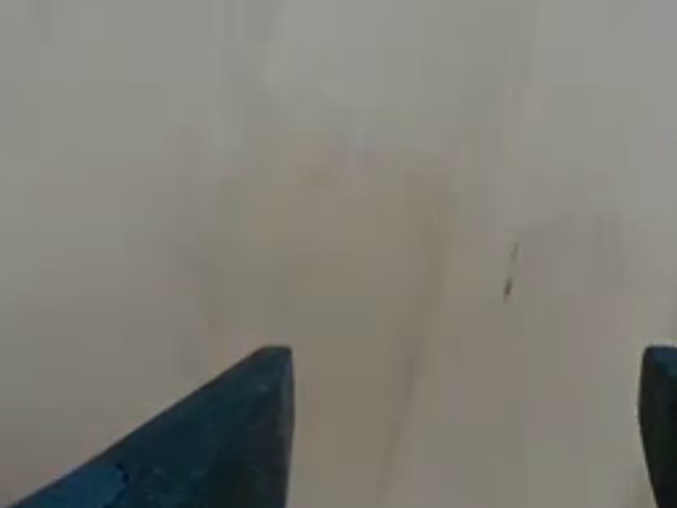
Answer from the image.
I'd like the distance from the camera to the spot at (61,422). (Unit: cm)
Approximately 17.8 centimeters
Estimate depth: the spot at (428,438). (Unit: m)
Approximately 0.172 meters
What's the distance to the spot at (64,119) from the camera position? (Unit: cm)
Approximately 17.7 centimeters
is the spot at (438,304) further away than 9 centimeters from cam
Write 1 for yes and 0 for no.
1
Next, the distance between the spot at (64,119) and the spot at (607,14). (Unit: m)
Approximately 0.112 meters
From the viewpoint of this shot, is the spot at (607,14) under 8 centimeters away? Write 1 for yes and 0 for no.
0
